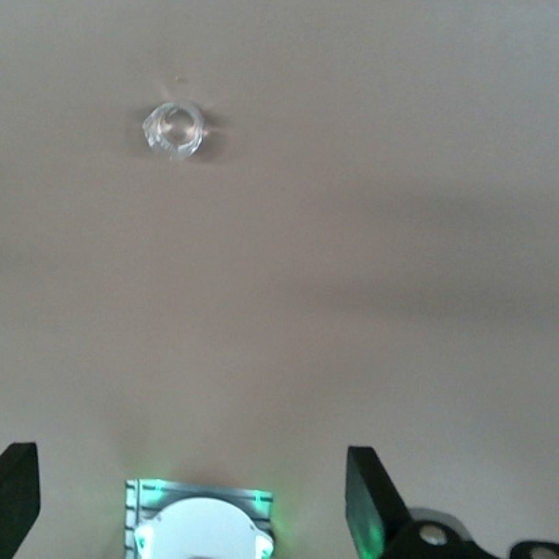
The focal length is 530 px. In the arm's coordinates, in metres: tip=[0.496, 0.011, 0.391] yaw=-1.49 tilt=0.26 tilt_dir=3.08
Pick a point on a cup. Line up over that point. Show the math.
Cup: pixel (172, 129)
Spot straight below the gripper: (230, 183)
Offset right in the image ≈ -0.057 m
Offset up in the image ≈ 0.055 m
Image right, in the arm's axes = (cos(yaw), sin(yaw)) = (cos(-1.49), sin(-1.49)) = (0.081, -0.997)
Image up, in the arm's axes = (-sin(yaw), cos(yaw)) = (0.997, 0.081)
Move = offset right × image right + offset up × image up = -0.057 × (0.081, -0.997) + 0.055 × (0.997, 0.081) = (0.050, 0.061) m
Goal = tip + move = (0.496, 0.011) + (0.050, 0.061) = (0.546, 0.072) m
Distance to move = √(0.050² + 0.061²) = 0.079 m
Already lined up (within 0.02 m)? 0.079 ≥ 0.02, so no
